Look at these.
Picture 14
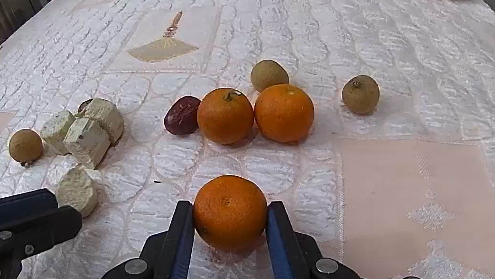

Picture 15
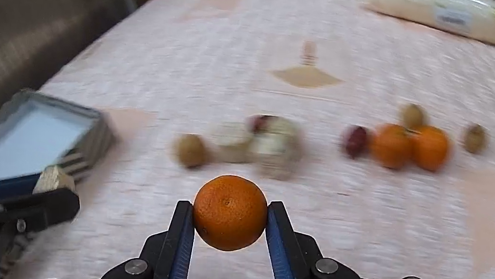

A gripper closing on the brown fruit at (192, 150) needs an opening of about 2.6 centimetres.
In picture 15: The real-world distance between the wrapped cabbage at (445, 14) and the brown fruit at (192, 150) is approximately 39.4 centimetres.
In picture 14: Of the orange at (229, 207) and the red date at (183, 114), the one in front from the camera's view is the orange.
